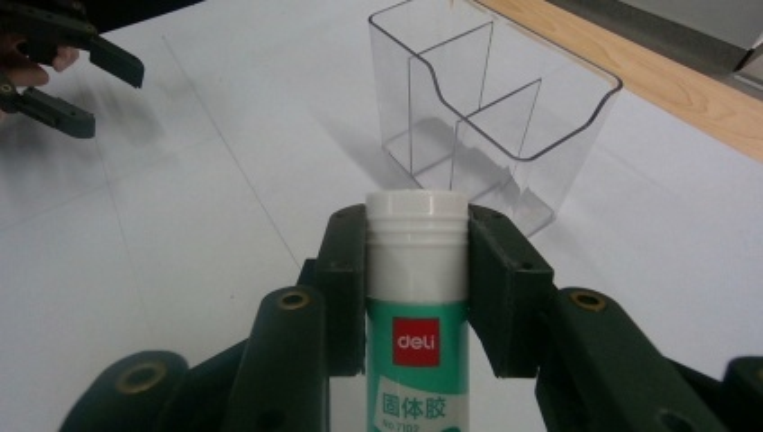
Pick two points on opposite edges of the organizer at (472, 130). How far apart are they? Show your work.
True size ≈ 13.4 cm
Edge pixels: (372, 56), (582, 161)
Size in the image = √((582 − 372)² + (161 − 56)²) = 235 px
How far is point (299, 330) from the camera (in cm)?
6.3
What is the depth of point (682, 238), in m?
0.241
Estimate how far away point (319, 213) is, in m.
0.270
